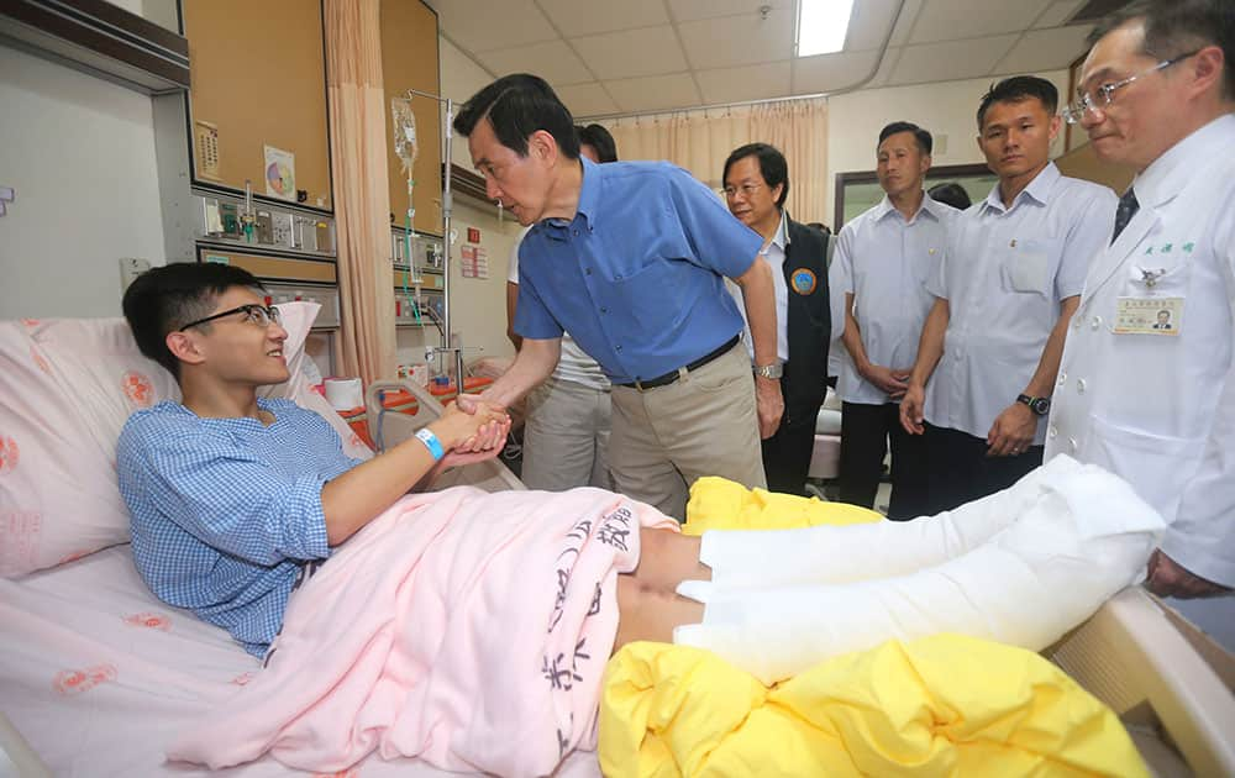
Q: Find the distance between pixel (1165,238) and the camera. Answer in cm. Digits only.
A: 116.7
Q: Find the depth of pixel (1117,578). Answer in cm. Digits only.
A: 88.7
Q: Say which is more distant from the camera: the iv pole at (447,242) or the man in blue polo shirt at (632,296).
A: iv pole
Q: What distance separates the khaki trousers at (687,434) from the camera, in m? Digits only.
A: 1.636
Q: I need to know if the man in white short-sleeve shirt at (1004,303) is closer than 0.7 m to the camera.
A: no
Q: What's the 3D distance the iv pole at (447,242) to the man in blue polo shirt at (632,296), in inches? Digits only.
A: 34.5
